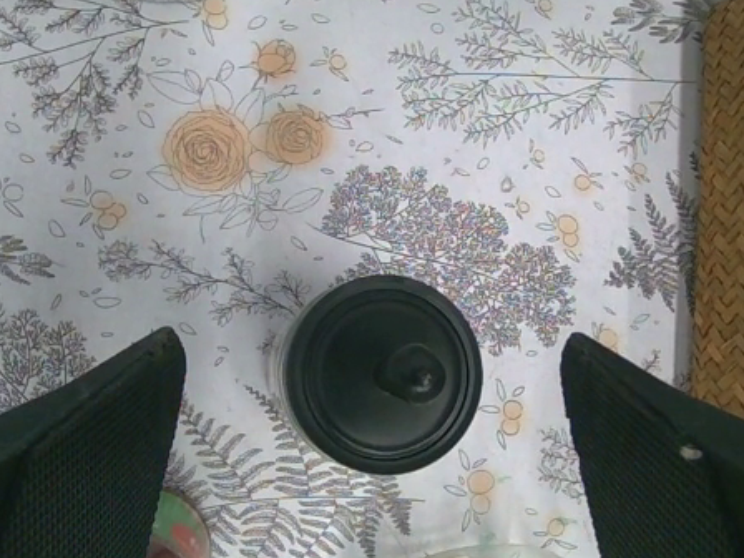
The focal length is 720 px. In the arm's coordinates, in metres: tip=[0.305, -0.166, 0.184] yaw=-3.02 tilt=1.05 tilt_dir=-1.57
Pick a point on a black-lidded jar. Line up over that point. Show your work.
Black-lidded jar: at (364, 367)
Spot straight below the gripper: (330, 353)
Gap right in the image ≈ 0.010 m
Gap up in the image ≈ -0.004 m
Image right, in the arm's axes = (cos(yaw), sin(yaw)) = (cos(-3.02), sin(-3.02)) = (-0.993, -0.121)
Image up, in the arm's axes = (-sin(yaw), cos(yaw)) = (0.121, -0.993)
Move = gap right × image right + gap up × image up = 0.010 × (-0.993, -0.121) + (-0.004) × (0.121, -0.993) = (-0.010, 0.003) m
New position = tip + move = (0.305, -0.166) + (-0.010, 0.003) = (0.295, -0.163) m
Distance to move = √((-0.010)² + 0.003²) = 0.010 m
Lined up already (within 0.02 m)? 0.010 < 0.02, so yes
